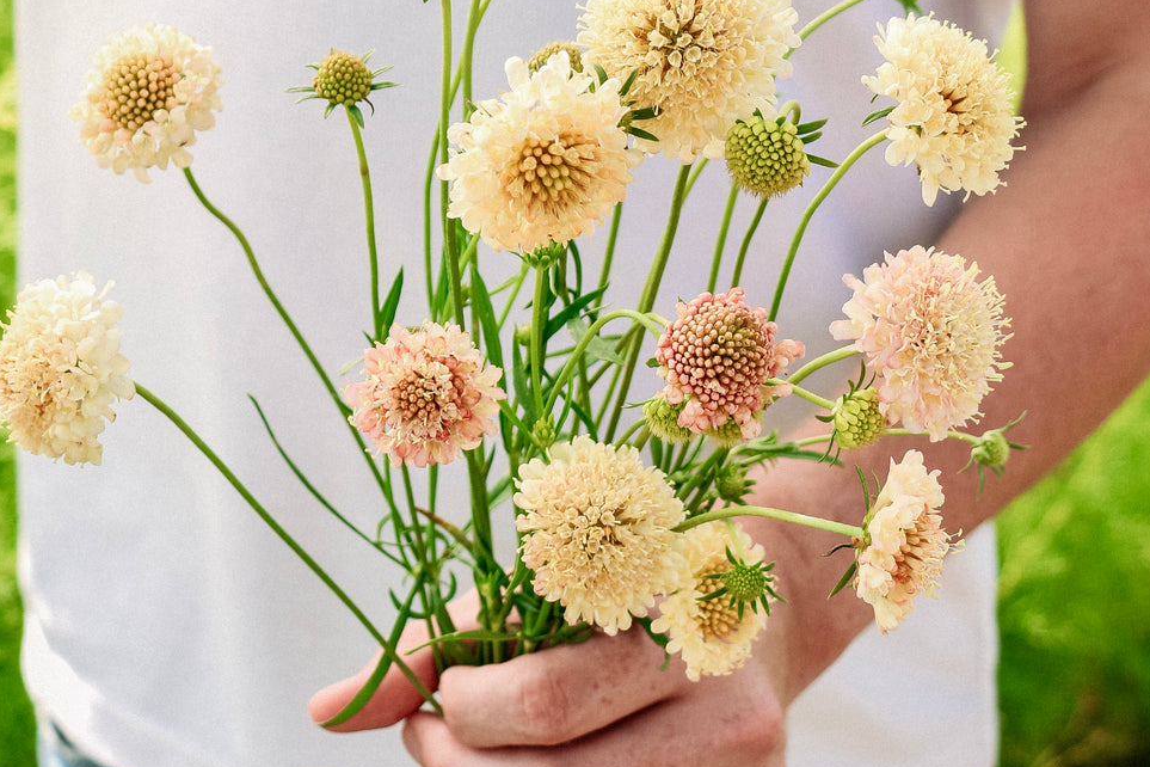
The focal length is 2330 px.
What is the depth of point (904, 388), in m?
0.748
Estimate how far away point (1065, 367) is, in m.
1.116
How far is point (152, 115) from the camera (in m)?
0.790
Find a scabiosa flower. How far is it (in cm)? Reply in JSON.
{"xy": [690, 36], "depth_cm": 74.0}
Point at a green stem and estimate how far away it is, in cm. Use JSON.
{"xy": [275, 527], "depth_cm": 78.4}
